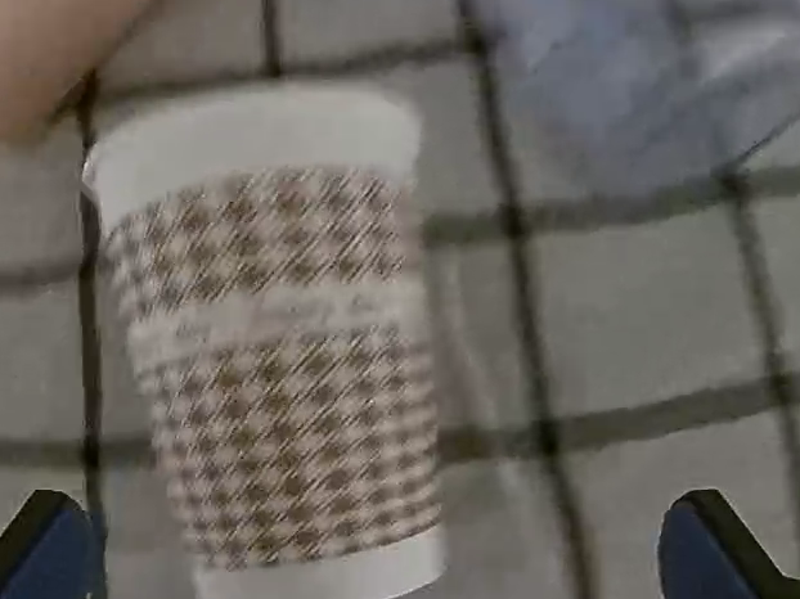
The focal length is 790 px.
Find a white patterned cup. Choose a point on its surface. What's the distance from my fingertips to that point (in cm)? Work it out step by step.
Where the fingertips would meet: pixel (378, 503), depth ≈ 12.9 cm
White patterned cup: pixel (264, 255), depth ≈ 13.5 cm
Forward = object depth - fingertip depth = 13.5 - 12.9 = 0.6 cm
Right of the fingertips ≈ -1.9 cm
Down from the fingertips ≈ -4.2 cm
Straight-line distance = √(forward² + right² + down²) = √(0.6² + (-1.9)² + (-4.2)²) = 4.6 cm
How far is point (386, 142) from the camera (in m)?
0.147
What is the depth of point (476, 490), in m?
0.177
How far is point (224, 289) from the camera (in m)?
0.134
